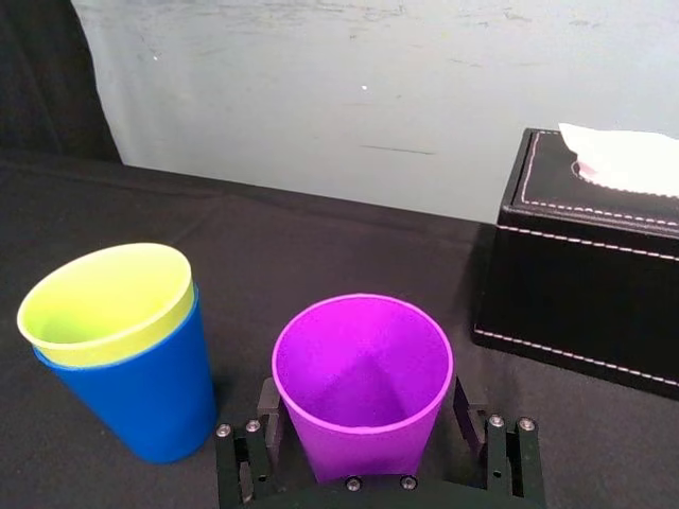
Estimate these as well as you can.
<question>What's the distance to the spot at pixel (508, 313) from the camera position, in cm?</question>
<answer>23.5 centimetres</answer>
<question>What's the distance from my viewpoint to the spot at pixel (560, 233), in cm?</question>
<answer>19.6 centimetres</answer>
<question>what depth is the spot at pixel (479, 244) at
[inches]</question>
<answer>13.6 inches</answer>
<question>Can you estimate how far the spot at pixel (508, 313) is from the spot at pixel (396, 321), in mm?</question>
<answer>93 millimetres</answer>
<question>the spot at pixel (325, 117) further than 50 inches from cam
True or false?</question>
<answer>false</answer>
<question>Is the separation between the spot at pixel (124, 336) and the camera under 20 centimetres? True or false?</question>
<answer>true</answer>
